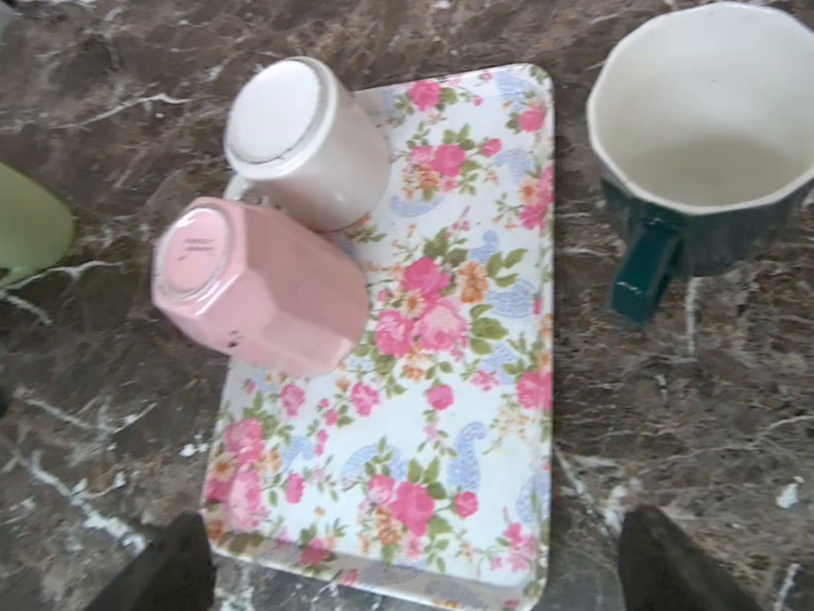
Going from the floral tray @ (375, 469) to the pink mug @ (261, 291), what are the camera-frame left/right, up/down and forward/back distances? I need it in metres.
0.052 m left; 0.102 m up; 0.047 m back

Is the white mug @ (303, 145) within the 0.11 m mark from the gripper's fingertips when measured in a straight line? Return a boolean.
false

